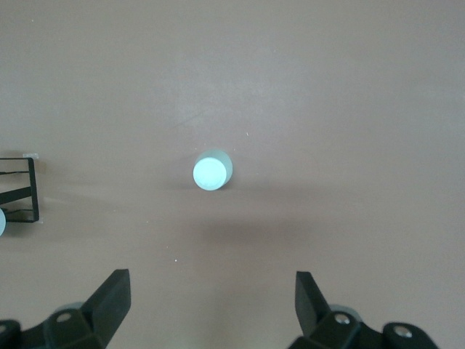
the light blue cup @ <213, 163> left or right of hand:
left
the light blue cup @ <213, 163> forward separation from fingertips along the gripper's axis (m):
0.316
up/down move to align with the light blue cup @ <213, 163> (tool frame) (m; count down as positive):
-0.043
